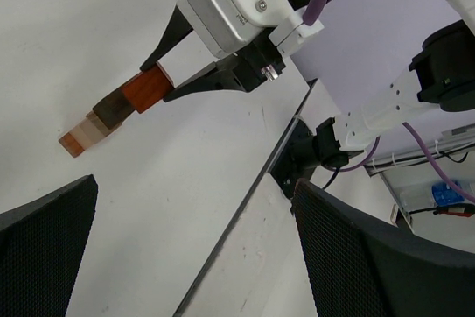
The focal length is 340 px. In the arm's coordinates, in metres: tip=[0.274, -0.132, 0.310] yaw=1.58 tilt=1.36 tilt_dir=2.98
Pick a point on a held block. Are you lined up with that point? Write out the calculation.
Held block: at (147, 92)
Going straight down, the gripper lands at: (24, 245)
Offset right in the image: about 0.040 m
Offset up in the image: about 0.126 m
Image right, in the arm's axes = (cos(yaw), sin(yaw)) = (cos(1.58), sin(1.58)) = (-0.009, 1.000)
Image up, in the arm's axes = (-sin(yaw), cos(yaw)) = (-1.000, -0.009)
Move = offset right * image right + offset up * image up = 0.040 * (-0.009, 1.000) + 0.126 * (-1.000, -0.009) = (-0.126, 0.039) m
Goal = tip + move = (0.274, -0.132) + (-0.126, 0.039) = (0.148, -0.093) m
Distance to move = sqrt((-0.126)^2 + 0.039^2) = 0.132 m
Lined up (within 0.02 m)? 0.132 >= 0.02, so no
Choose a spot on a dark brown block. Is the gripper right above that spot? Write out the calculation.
Dark brown block: at (110, 110)
Going straight down, the gripper lands at: (24, 245)
Offset right in the image: about 0.029 m
Offset up in the image: about 0.126 m
Image right, in the arm's axes = (cos(yaw), sin(yaw)) = (cos(1.58), sin(1.58)) = (-0.009, 1.000)
Image up, in the arm's axes = (-sin(yaw), cos(yaw)) = (-1.000, -0.009)
Move = offset right * image right + offset up * image up = 0.029 * (-0.009, 1.000) + 0.126 * (-1.000, -0.009) = (-0.126, 0.028) m
Goal = tip + move = (0.274, -0.132) + (-0.126, 0.028) = (0.148, -0.104) m
Distance to move = sqrt((-0.126)^2 + 0.028^2) = 0.129 m
Lined up (within 0.02 m)? 0.129 >= 0.02, so no
